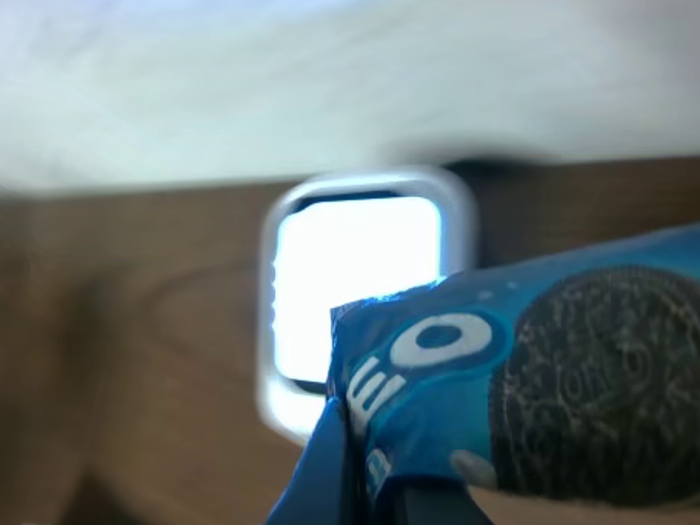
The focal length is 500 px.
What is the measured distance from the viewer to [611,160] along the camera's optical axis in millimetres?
248

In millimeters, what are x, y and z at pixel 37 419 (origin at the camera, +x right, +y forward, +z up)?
(-233, 377, -118)

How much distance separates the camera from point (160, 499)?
29.6cm

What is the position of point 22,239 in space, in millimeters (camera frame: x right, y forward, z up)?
(-325, 499, 23)

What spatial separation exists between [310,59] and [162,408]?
23.3 centimetres

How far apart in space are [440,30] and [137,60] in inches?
6.42

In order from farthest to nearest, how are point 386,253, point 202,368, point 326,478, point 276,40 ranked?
point 202,368
point 276,40
point 386,253
point 326,478

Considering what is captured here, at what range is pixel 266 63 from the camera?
0.24 metres

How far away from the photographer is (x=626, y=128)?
22.4cm

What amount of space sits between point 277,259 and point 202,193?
0.21 m

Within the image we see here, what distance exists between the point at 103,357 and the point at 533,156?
323mm

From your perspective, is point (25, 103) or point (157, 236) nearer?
point (25, 103)

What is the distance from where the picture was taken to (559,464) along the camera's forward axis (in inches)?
2.45

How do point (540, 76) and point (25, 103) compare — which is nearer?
point (540, 76)

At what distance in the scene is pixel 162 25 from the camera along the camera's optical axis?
0.766ft

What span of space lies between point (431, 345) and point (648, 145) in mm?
216

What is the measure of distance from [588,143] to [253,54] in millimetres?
169

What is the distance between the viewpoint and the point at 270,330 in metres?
0.21

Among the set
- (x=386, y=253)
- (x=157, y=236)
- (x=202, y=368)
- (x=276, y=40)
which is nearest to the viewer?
(x=386, y=253)

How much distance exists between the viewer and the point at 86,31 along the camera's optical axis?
250 millimetres

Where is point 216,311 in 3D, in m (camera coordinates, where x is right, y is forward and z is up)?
(-0.089, 0.335, -0.033)

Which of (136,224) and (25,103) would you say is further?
(136,224)

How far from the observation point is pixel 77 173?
452 mm
